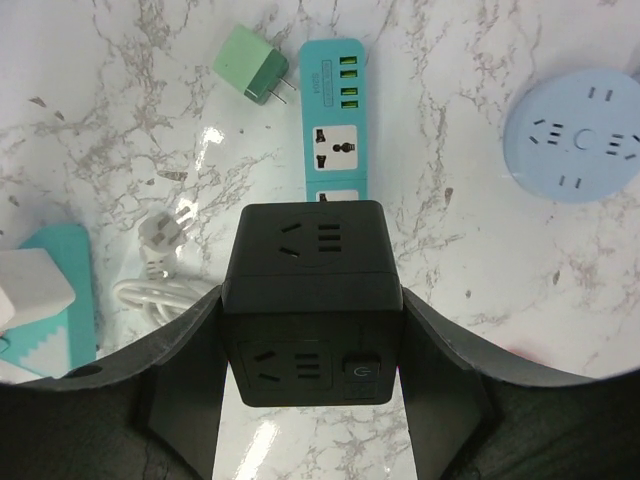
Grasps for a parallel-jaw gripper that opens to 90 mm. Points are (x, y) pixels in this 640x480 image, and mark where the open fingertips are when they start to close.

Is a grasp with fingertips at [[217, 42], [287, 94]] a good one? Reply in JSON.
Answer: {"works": true}

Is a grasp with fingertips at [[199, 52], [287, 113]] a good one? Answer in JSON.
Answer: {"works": true}

